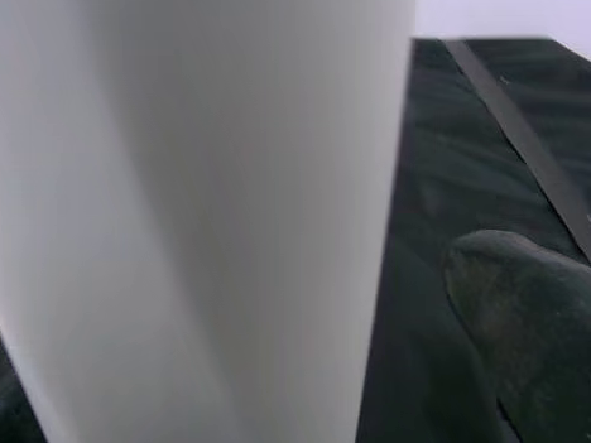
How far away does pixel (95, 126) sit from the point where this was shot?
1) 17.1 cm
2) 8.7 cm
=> 2
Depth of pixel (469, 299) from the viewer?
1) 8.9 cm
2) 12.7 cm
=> 1
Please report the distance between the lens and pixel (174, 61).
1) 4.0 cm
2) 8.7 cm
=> 2
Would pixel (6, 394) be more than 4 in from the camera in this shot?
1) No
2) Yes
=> 1
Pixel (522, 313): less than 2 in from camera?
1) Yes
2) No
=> 2
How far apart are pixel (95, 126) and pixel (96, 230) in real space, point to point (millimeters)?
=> 18 mm
